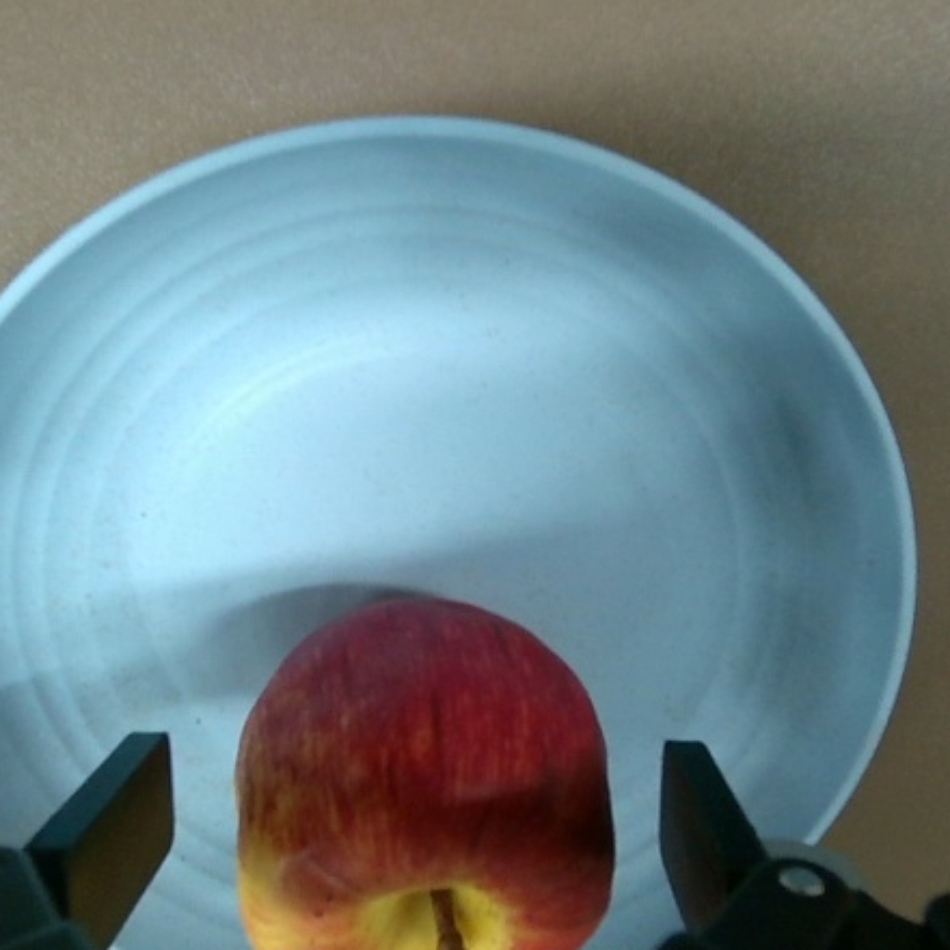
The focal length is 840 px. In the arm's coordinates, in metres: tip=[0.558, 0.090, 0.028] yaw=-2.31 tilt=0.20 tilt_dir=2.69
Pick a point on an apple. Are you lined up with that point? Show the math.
Apple: at (424, 761)
Going straight down, the gripper lands at: (418, 789)
Offset right in the picture ≈ 0.003 m
Offset up in the picture ≈ 0.025 m
Picture right, in the arm's axes = (cos(yaw), sin(yaw)) = (cos(-2.31), sin(-2.31)) = (-0.674, -0.739)
Picture up, in the arm's axes = (-sin(yaw), cos(yaw)) = (0.739, -0.674)
Move = offset right × picture right + offset up × picture up = 0.003 × (-0.674, -0.739) + 0.025 × (0.739, -0.674) = (0.016, -0.019) m
Target = tip + move = (0.558, 0.090) + (0.016, -0.019) = (0.574, 0.071) m
Distance to move = √(0.016² + (-0.019)²) = 0.025 m
Lined up (within 0.02 m)? 0.025 ≥ 0.02, so no
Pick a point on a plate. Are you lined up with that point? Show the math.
Plate: at (357, 361)
Going straight down, the gripper lands at: (418, 789)
Offset right in the picture ≈ -0.008 m
Offset up in the picture ≈ 0.082 m
Picture right, in the arm's axes = (cos(yaw), sin(yaw)) = (cos(-2.31), sin(-2.31)) = (-0.674, -0.739)
Picture up, in the arm's axes = (-sin(yaw), cos(yaw)) = (0.739, -0.674)
Move = offset right × picture right + offset up × picture up = -0.008 × (-0.674, -0.739) + 0.082 × (0.739, -0.674) = (0.066, -0.049) m
Target = tip + move = (0.558, 0.090) + (0.066, -0.049) = (0.624, 0.041) m
Distance to move = √(0.066² + (-0.049)²) = 0.082 m
Lined up (within 0.02 m)? 0.082 ≥ 0.02, so no
